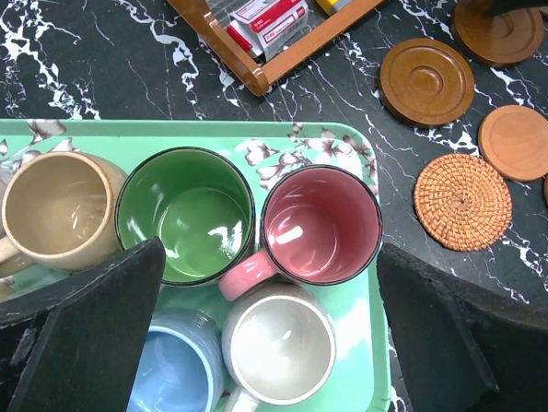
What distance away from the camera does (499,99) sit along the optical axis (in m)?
0.42

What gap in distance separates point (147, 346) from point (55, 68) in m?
0.32

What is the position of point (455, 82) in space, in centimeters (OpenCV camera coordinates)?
(20.7, -14.1, 41.0)

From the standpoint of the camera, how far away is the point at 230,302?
35.2cm

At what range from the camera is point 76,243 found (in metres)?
0.34

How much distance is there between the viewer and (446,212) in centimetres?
38.3

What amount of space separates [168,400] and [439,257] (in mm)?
299

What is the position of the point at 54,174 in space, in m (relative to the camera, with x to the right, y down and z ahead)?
(-0.189, -0.027, 0.308)

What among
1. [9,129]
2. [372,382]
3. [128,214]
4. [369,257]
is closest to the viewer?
[369,257]

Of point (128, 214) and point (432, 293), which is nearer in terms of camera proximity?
point (432, 293)

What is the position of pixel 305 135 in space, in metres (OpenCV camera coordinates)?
(0.034, -0.076, 0.390)

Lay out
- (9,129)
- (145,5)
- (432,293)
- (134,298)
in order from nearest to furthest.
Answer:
(432,293) → (134,298) → (9,129) → (145,5)

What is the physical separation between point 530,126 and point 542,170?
51 millimetres

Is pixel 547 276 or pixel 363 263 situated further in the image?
pixel 547 276

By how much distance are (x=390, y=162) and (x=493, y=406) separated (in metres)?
0.35

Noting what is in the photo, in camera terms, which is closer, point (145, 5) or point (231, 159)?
point (231, 159)

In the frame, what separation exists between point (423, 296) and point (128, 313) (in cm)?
9.1

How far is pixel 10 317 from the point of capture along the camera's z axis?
0.07 metres

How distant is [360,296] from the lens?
0.36 m

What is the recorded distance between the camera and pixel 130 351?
117 mm

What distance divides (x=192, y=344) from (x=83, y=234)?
0.17 m

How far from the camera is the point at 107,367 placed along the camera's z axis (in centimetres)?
10.1

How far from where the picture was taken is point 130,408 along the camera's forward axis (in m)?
0.30
